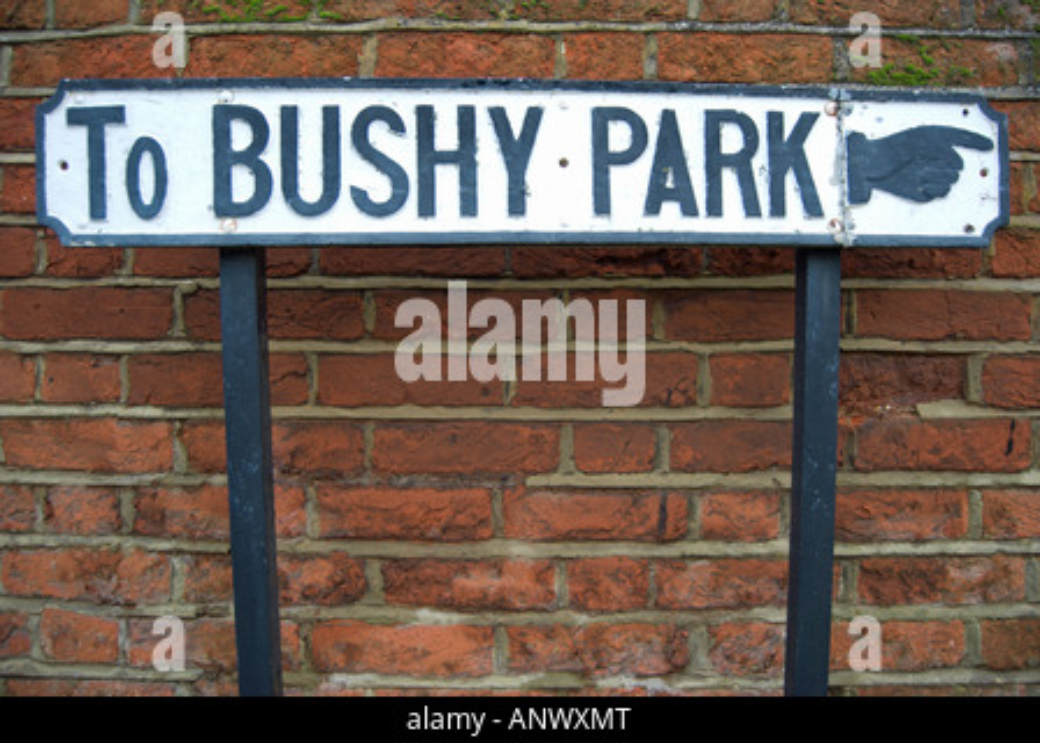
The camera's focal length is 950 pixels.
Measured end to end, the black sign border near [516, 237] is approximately 938 millimetres.
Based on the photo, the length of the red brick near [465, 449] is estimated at 230 millimetres.
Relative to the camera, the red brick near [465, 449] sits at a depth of 1179 millimetres.
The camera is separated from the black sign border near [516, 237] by 926 millimetres.
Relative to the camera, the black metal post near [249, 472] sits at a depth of 933 millimetres.
